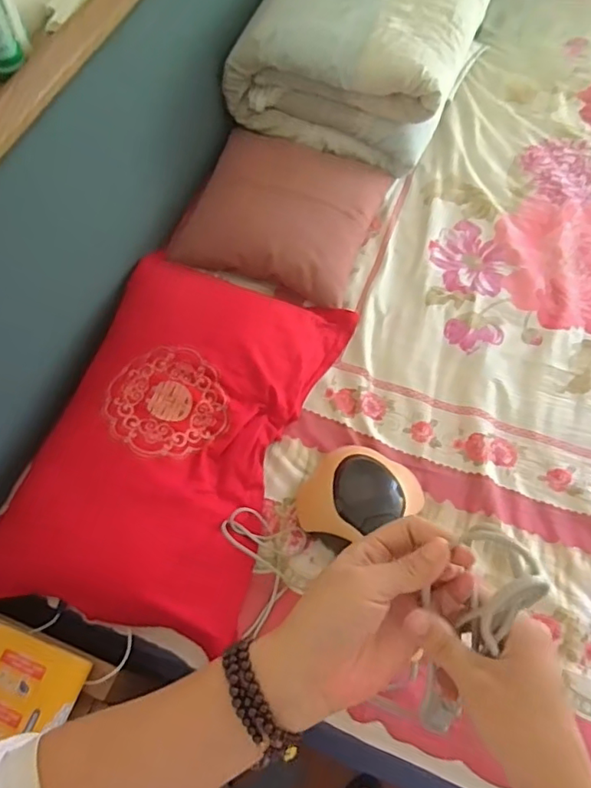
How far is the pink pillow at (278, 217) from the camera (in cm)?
122.4
